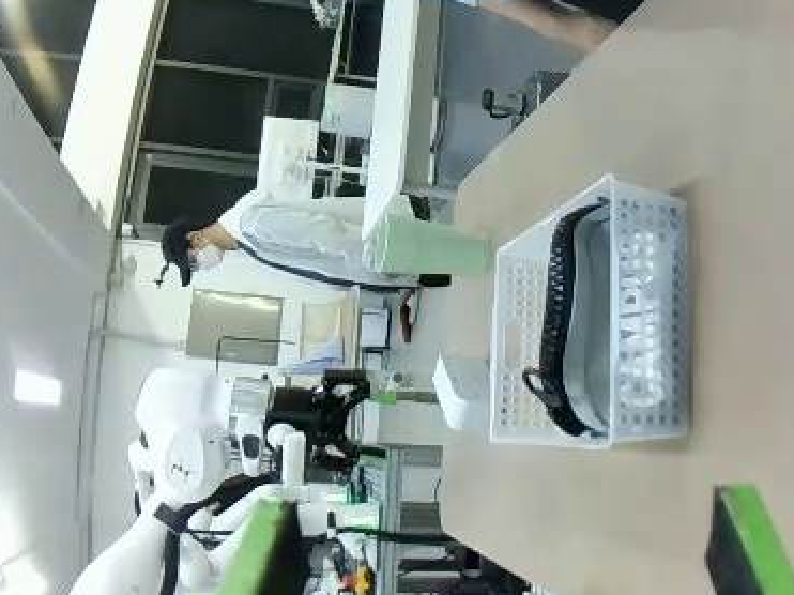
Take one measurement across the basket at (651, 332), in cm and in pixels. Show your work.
Physical size: about 21.2 cm
Opposite edges: (590, 189), (590, 448)
Apparent size = 448 - 189 = 259 px
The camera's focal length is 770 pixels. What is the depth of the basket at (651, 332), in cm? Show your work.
Depth = focal length * physical size / apparent size = 770 * 21.2 / 259 = 63.0 cm
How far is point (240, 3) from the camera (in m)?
5.029
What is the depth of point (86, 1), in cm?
427.0
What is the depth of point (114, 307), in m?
4.846
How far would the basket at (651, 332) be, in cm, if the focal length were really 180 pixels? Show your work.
Depth = focal length * physical size / apparent size = 180 * 21.2 / 259 = 14.7 cm
